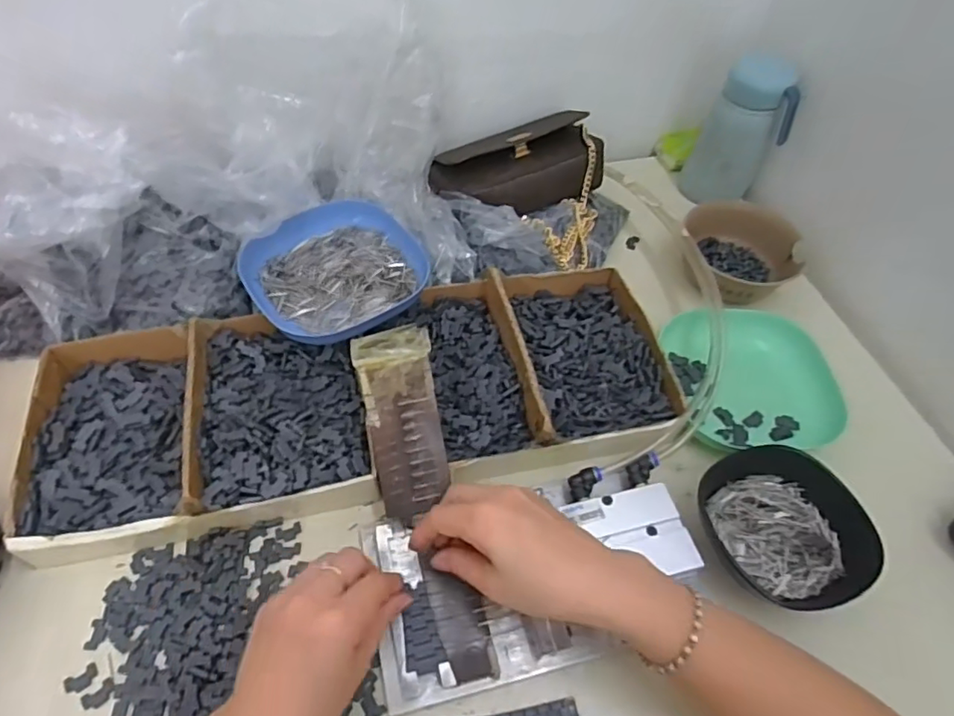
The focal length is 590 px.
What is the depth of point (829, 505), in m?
0.39
